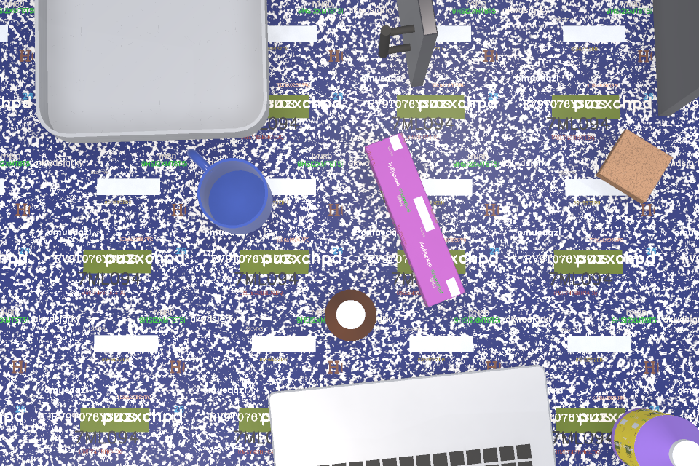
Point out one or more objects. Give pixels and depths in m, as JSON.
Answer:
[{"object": "box", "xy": [413, 220], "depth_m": 1.350}, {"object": "mug", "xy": [233, 194], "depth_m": 1.388}]

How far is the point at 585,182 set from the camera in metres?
1.39

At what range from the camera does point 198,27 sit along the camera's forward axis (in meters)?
1.41

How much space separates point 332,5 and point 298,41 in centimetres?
5.8

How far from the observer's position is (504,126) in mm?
1398

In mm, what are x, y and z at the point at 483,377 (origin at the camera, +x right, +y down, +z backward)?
(153, 164, -1362)

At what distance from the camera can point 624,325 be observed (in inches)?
54.30

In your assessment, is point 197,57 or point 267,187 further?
point 197,57

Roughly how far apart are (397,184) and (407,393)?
0.778 ft

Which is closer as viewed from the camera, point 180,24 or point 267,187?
point 267,187

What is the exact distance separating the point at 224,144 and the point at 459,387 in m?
0.39

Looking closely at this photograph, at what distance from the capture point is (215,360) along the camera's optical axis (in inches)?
54.17

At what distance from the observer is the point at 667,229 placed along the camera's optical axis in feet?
4.55

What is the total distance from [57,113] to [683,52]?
0.71 metres

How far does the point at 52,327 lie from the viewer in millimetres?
1379

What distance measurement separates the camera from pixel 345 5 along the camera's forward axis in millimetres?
1410

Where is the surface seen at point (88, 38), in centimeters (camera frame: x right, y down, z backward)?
(-30.6, -22.7, -140.4)
